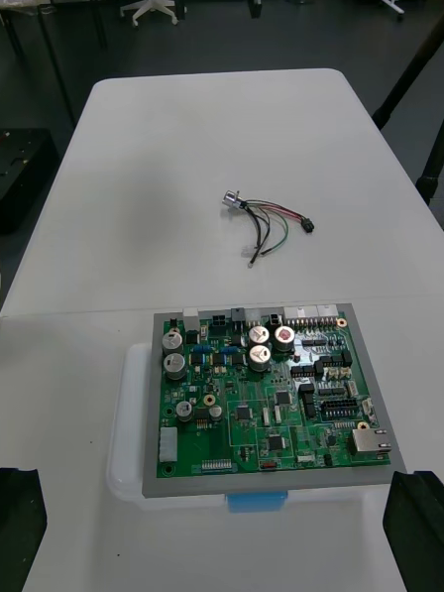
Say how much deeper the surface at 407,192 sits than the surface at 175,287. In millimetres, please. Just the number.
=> 156
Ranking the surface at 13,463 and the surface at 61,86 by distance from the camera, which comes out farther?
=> surface at 61,86
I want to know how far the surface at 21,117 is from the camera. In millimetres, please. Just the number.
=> 2670
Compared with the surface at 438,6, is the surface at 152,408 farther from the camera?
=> nope
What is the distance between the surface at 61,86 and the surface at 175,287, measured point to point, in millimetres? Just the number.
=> 2305
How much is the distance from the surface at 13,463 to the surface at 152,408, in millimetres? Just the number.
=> 221
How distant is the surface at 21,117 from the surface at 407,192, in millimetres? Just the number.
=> 2806
